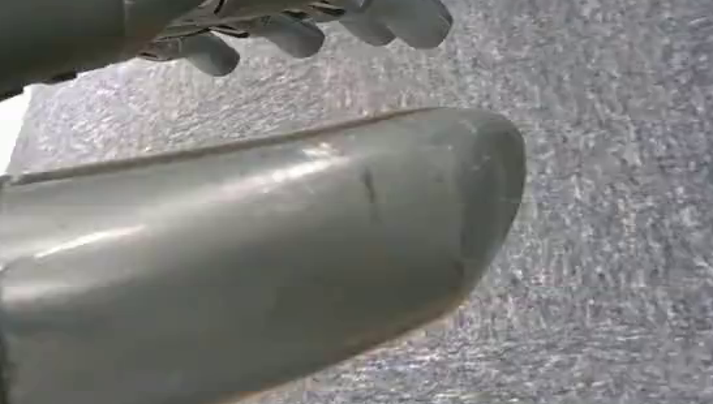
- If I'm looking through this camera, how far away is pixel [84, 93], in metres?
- 1.406 metres
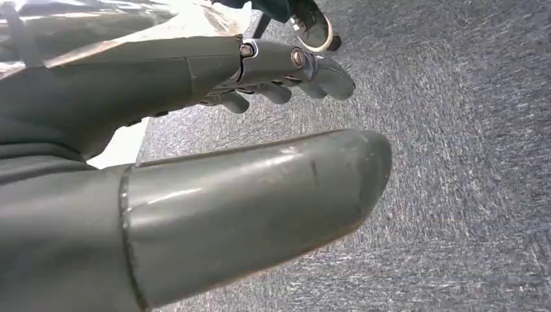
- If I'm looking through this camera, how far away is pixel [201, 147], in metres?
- 1.281 metres
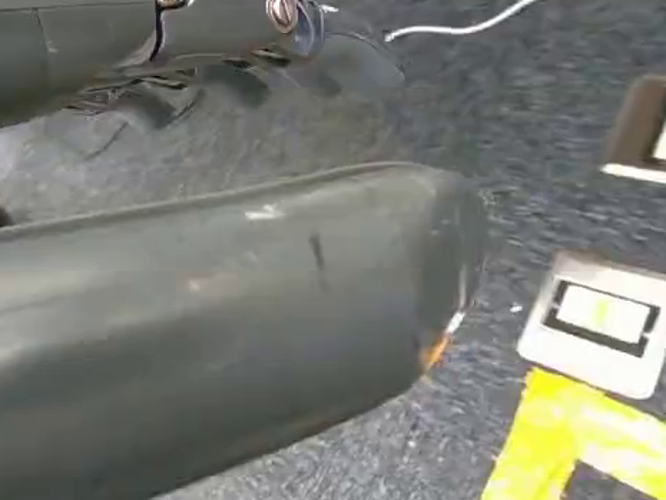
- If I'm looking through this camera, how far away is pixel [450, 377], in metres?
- 0.756 metres
